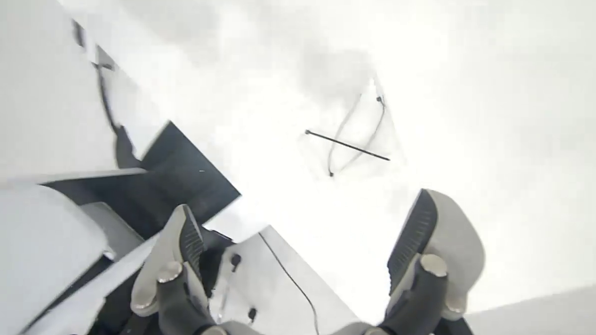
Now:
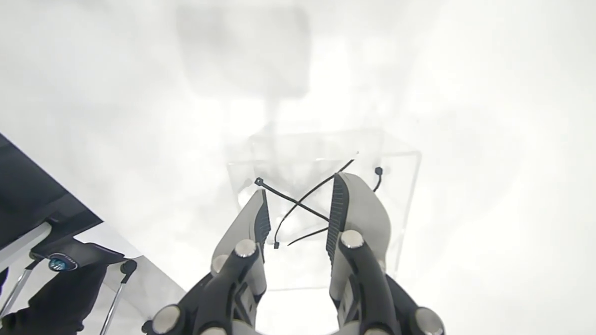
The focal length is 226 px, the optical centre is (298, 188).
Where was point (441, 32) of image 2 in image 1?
[383, 18]
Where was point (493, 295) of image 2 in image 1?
[515, 213]
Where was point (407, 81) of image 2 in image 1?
[371, 52]
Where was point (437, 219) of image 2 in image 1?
[428, 144]
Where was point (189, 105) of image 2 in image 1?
[257, 99]
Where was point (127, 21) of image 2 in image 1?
[229, 67]
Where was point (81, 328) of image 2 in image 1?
[210, 295]
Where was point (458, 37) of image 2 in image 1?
[395, 17]
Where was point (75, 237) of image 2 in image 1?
[203, 225]
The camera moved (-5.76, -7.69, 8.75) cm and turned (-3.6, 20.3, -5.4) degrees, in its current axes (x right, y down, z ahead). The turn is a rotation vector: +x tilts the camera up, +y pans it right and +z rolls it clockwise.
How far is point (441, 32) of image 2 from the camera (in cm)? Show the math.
In image 1: (383, 18)
Lens distortion: small
Without the rotation = (383, 18) rotated by (3.6, -20.3, 5.4) degrees = (317, 14)
Shift in x = 317 − 441 = -124 px
Pixels from centre = 317 − 298 = 19 px
Depth = (focal length × move right − pixels from centre × move ahead) ÷ shift = (226 × (-5.76) − 19 × 8.75) ÷ (-124) = (-1301.76 − 166.25) ÷ (-124) = -1468.01 ÷ (-124) = 11.8 cm
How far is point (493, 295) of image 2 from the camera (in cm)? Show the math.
In image 1: (515, 213)
Lens distortion: small
Without the rotation = (515, 213) rotated by (3.6, -20.3, 5.4) degrees = (394, 207)
Shift in x = 394 − 493 = -99 px
Pixels from centre = 394 − 298 = 96 px
Depth = (focal length × move right − pixels from centre × move ahead) ÷ shift = (226 × (-5.76) − 96 × 8.75) ÷ (-99) = (-1301.76 − 840) ÷ (-99) = -2141.76 ÷ (-99) = 21.6 cm
